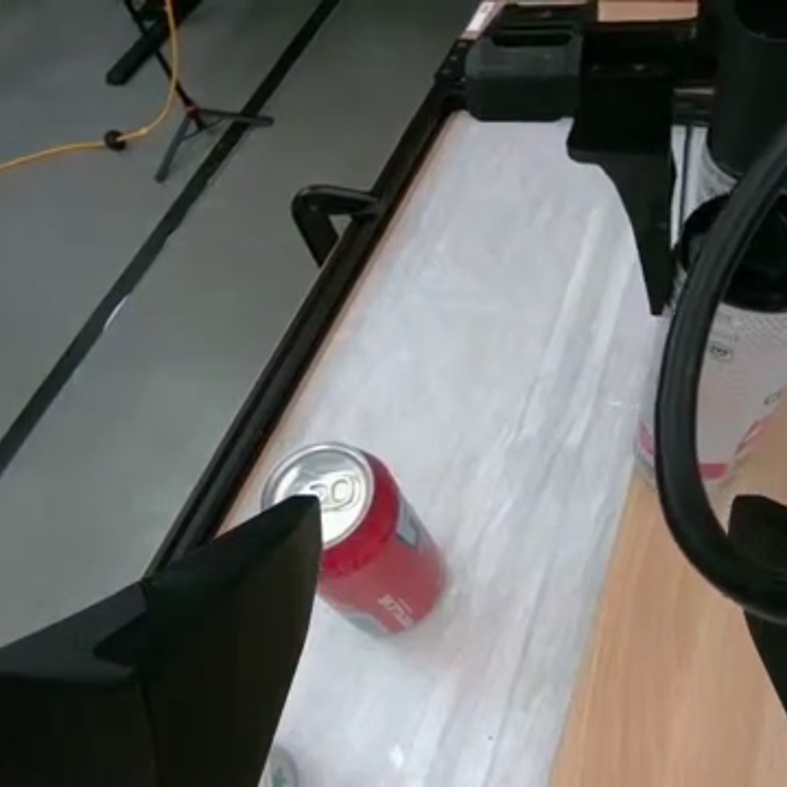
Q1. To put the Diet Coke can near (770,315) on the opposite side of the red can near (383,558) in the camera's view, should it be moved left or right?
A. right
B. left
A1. B

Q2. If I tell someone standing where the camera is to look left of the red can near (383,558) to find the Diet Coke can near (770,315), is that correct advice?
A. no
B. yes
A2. A

